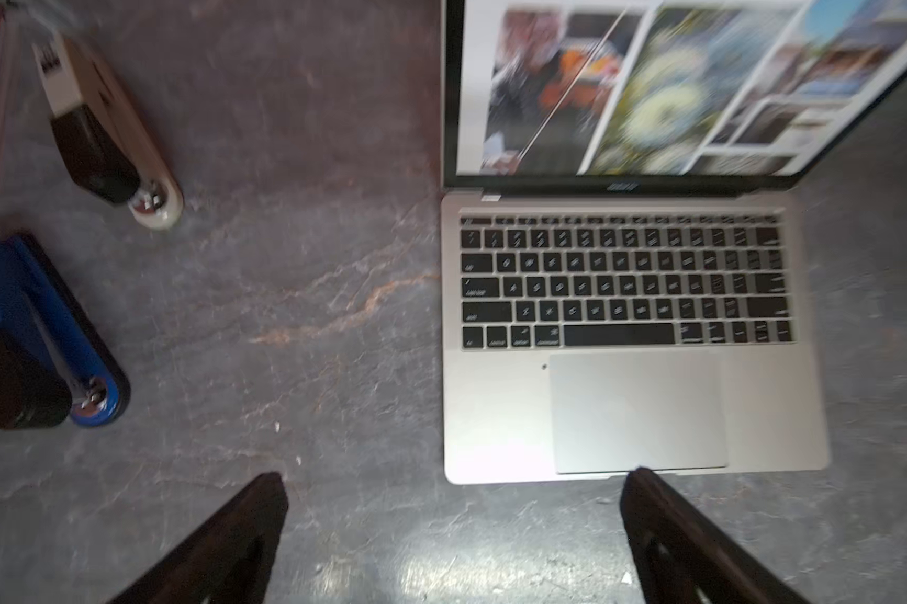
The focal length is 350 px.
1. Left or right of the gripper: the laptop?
Right.
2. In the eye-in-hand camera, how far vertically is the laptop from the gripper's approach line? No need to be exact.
Looks like 9 centimetres up.
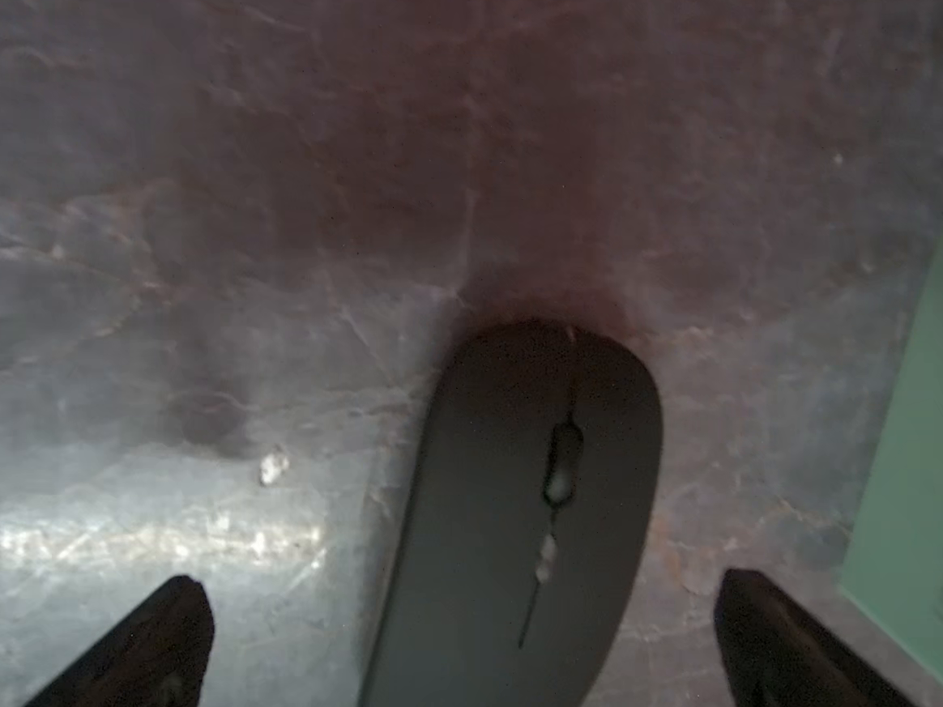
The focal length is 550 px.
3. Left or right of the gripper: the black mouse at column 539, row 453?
Right.
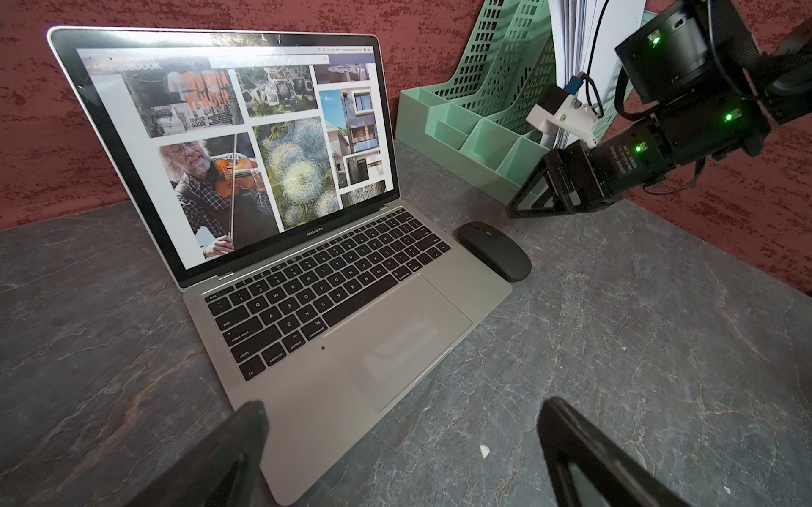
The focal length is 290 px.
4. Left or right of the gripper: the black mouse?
Right.
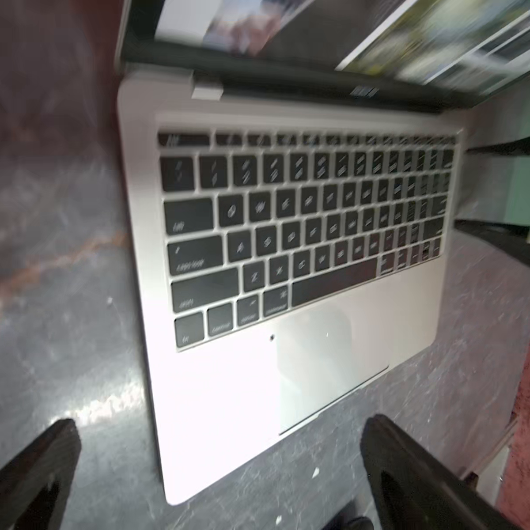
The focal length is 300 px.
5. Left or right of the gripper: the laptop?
Right.
